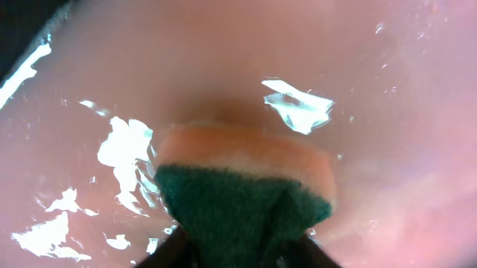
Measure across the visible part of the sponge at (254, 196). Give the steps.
Real span ≈ 5.9 cm
Endpoints: (162, 196), (334, 196)
Span in pixels = 334 - 162 = 172 px
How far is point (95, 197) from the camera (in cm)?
8.7
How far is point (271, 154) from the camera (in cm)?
7.7
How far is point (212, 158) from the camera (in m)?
0.076
